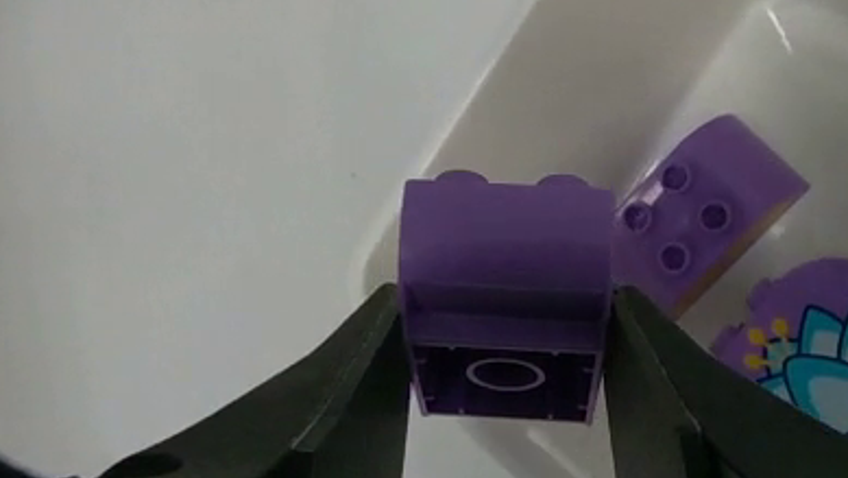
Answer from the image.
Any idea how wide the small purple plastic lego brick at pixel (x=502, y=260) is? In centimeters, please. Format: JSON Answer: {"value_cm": 3.0}
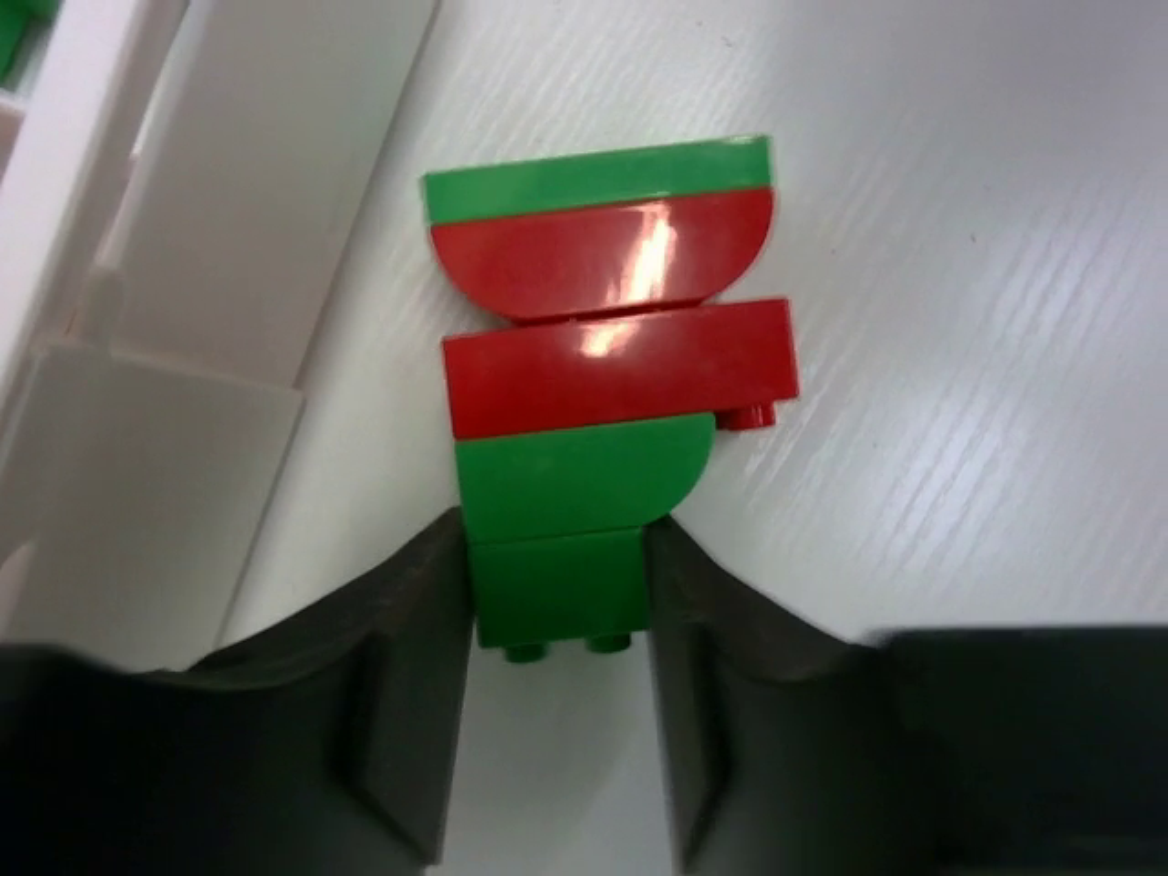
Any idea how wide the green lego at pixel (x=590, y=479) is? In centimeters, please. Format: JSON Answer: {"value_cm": 1.9}
